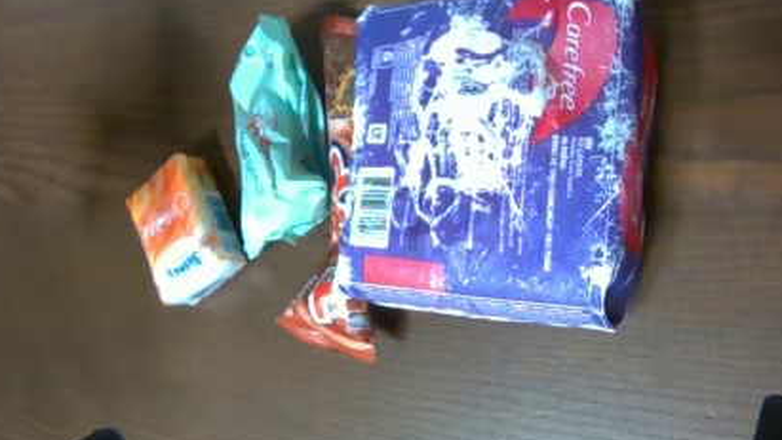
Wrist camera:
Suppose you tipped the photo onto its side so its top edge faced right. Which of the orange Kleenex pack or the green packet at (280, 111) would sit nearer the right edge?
the green packet
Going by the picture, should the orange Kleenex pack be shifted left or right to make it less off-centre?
right
